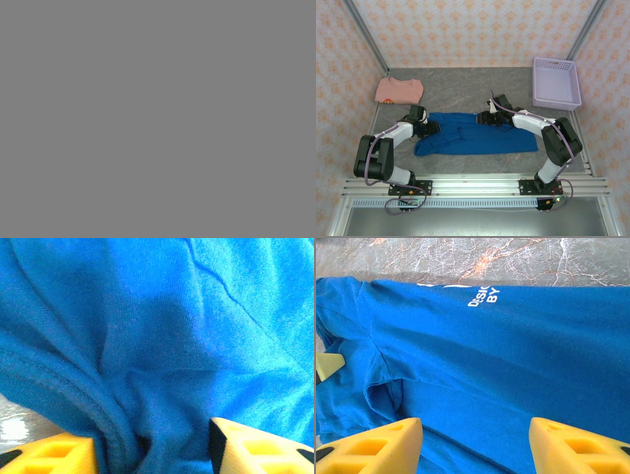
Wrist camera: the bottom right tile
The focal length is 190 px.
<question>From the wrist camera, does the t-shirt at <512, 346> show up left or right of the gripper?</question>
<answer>right</answer>
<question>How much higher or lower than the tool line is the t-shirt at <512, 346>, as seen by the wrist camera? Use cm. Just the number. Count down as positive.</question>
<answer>-2.0</answer>
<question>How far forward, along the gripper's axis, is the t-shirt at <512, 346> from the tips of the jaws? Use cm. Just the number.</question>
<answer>5.1</answer>
